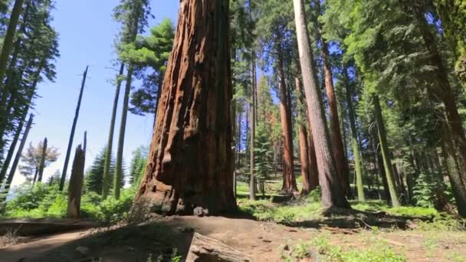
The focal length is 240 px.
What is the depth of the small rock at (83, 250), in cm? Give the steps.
Edges: (74, 249), (89, 251)
Physical size ≈ 17.3 cm
Apparent size = √((89 - 74)² + (251 - 249)²) = 15 px
Distance from the camera = focal length · physical size / apparent size = 240 · 17.3 / 15 = 276.8 cm
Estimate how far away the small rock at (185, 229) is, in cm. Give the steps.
Edges: (177, 229), (194, 229)
Physical size ≈ 24.1 cm
Apparent size = 194 - 177 = 17 px
Distance from the camera = focal length · physical size / apparent size = 240 · 24.1 / 17 = 340.2 cm
